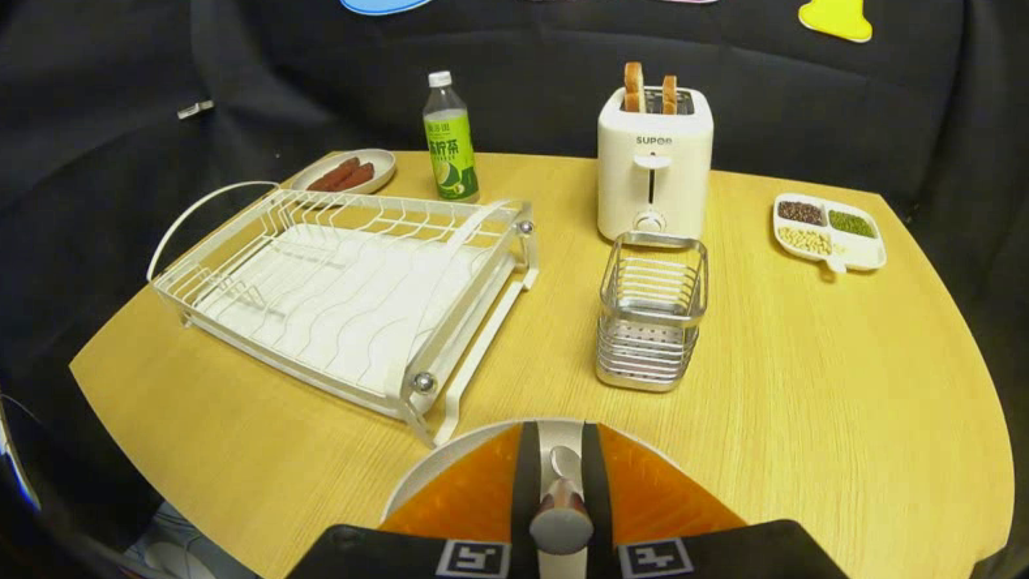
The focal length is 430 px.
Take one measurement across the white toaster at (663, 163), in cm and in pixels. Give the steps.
Actual size ~ 11.6 cm
Edge pixels: (597, 163), (708, 163)
Size in the image = 708 - 597 = 111 px
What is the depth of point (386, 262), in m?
0.469
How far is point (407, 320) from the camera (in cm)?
38.8
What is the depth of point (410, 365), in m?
0.246
